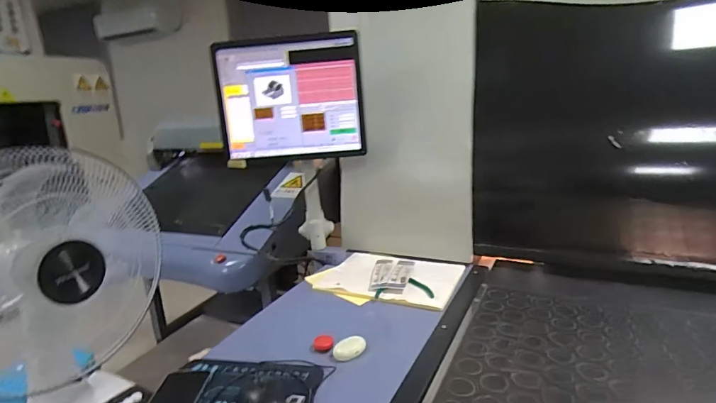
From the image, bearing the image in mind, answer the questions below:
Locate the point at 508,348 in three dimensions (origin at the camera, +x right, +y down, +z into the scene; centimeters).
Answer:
(25.9, 25.3, 73.6)

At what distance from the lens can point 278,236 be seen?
1.75 metres

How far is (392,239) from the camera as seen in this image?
1.17m

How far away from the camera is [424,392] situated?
643 millimetres

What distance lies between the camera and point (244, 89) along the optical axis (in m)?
1.08

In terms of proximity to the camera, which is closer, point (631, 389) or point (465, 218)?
point (631, 389)

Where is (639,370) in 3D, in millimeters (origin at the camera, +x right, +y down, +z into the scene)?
(435, 262, 662)

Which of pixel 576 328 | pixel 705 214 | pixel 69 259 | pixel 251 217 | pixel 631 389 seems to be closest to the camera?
pixel 631 389

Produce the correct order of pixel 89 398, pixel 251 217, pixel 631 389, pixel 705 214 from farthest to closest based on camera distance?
pixel 251 217, pixel 705 214, pixel 89 398, pixel 631 389

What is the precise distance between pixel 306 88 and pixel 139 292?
2.133ft

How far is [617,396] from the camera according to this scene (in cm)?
61.1

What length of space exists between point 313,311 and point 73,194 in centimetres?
57.6

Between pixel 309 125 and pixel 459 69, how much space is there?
40.1 cm

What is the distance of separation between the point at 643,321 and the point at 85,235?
1138 millimetres

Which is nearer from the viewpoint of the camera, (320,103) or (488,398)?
(488,398)

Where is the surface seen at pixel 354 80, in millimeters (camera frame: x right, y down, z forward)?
(-8, -297, 1051)

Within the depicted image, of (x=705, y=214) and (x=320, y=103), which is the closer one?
(x=320, y=103)

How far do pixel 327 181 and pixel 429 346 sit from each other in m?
0.60

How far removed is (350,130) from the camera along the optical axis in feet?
3.54

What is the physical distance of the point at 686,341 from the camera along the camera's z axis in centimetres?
73.1

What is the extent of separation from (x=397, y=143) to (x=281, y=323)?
0.55 metres

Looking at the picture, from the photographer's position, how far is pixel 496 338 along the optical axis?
768mm

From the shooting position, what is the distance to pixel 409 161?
1143 millimetres
